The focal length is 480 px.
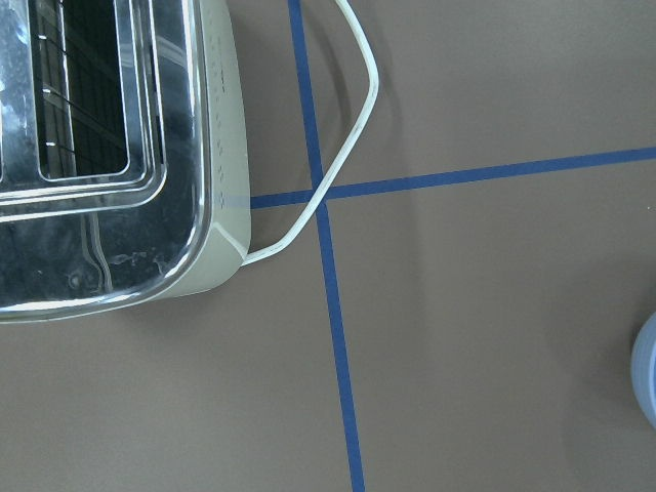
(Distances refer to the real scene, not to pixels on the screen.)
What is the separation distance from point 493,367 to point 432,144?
0.624 feet

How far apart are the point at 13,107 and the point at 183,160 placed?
0.248ft

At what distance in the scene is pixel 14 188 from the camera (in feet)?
0.658

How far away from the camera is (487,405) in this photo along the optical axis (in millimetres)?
386

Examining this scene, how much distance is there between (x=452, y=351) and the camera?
38.7cm

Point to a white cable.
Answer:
[359,125]

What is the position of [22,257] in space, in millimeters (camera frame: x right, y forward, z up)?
(-128, 199, -4)

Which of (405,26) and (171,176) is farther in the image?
(405,26)

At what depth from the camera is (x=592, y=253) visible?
0.395 m

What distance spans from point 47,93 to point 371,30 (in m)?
0.269

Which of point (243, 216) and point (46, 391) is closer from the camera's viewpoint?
point (243, 216)

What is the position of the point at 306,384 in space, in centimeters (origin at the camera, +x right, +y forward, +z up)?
(-1.7, 38.2, -11.0)

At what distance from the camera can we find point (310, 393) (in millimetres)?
382

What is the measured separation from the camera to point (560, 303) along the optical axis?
392 mm

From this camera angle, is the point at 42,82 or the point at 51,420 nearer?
the point at 42,82

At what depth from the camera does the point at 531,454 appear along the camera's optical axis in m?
0.385

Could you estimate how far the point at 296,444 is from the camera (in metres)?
0.380

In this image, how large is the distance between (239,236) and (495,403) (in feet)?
0.809
